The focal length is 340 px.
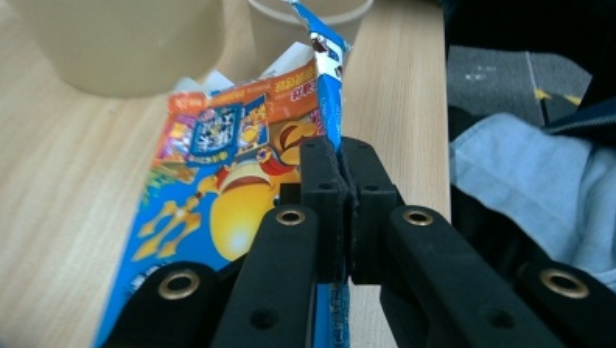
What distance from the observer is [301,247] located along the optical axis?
0.223 ft

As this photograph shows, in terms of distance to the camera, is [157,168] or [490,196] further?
[490,196]

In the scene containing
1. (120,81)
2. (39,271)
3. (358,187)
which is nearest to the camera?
(358,187)

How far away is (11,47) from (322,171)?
1.001ft

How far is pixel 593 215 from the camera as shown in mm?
241

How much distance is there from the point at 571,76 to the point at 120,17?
5.480 ft

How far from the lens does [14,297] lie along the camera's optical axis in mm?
162

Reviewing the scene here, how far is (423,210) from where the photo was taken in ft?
0.261

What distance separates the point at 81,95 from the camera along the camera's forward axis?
240 mm

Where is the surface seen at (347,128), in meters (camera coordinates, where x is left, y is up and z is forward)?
(-0.029, 0.033, 0.243)

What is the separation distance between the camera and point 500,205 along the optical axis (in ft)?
0.830

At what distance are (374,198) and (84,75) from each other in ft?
0.753

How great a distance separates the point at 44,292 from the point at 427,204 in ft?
0.698

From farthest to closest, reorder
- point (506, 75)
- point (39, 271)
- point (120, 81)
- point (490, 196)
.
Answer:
point (506, 75), point (490, 196), point (120, 81), point (39, 271)

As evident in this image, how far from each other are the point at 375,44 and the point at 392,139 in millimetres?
111

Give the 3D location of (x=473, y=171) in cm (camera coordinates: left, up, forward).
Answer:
(-14.0, 0.2, 28.4)

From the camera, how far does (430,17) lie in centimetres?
33.8

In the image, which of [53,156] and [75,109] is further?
[75,109]

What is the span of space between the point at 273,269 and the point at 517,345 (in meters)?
0.039

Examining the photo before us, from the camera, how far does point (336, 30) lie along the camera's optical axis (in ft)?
0.574

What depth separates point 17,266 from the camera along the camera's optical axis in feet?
0.558

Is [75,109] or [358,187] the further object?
[75,109]

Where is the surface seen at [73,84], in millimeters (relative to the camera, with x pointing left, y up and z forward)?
(166, 64, 239)
